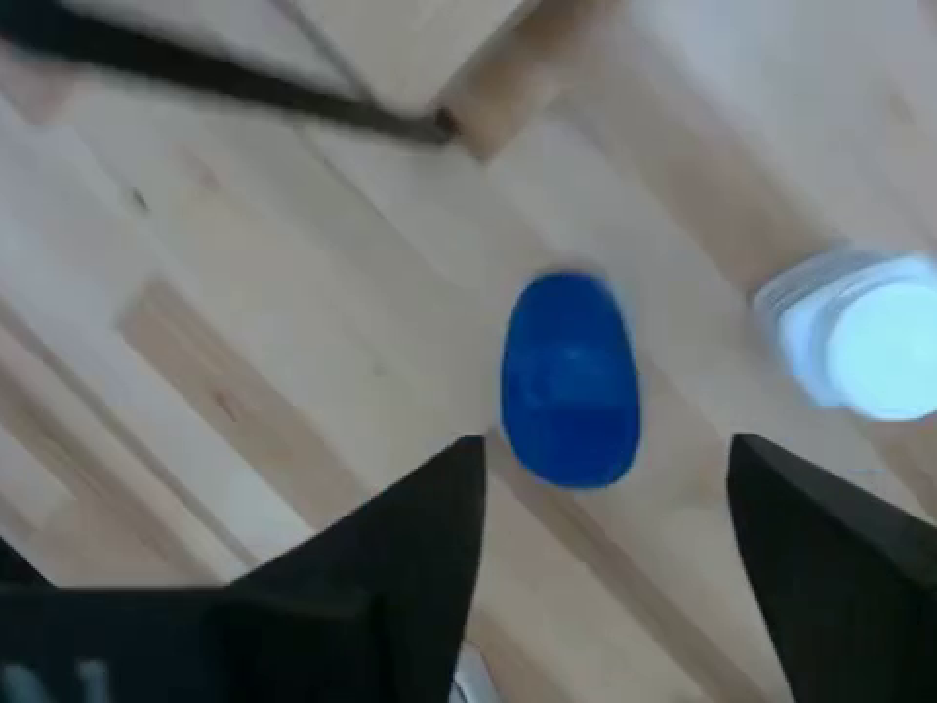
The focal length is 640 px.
(1) What distance lies between the white cap and the tips of the gripper? (Unit: centimeters) Tell me briefly.
Solution: Around 10.2 cm to the white cap.
